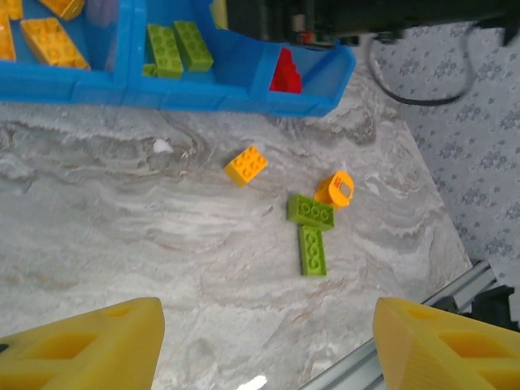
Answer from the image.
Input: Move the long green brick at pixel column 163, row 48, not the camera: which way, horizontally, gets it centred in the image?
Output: Right
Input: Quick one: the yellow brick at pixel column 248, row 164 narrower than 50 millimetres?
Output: Yep
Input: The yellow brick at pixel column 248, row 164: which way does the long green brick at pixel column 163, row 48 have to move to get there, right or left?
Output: Right
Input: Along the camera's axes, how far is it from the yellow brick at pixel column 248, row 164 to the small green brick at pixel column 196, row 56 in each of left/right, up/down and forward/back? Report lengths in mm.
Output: Left: 66 millimetres, up: 138 millimetres and forward: 12 millimetres
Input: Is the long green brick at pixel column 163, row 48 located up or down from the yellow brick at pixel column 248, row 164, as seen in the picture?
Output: Up
